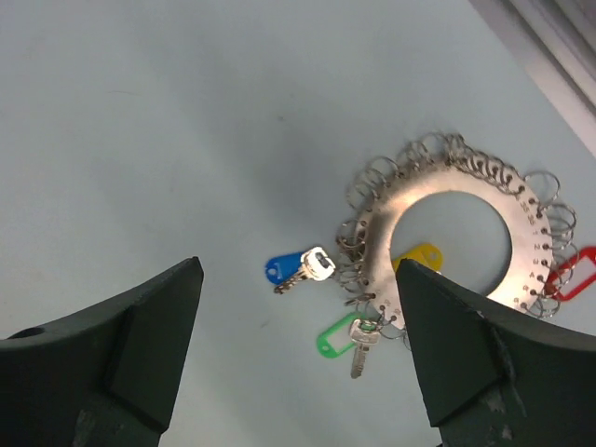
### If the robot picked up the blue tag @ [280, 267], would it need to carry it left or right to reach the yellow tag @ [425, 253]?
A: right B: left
A

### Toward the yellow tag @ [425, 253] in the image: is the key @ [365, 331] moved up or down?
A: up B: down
A

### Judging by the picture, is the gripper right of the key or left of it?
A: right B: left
B

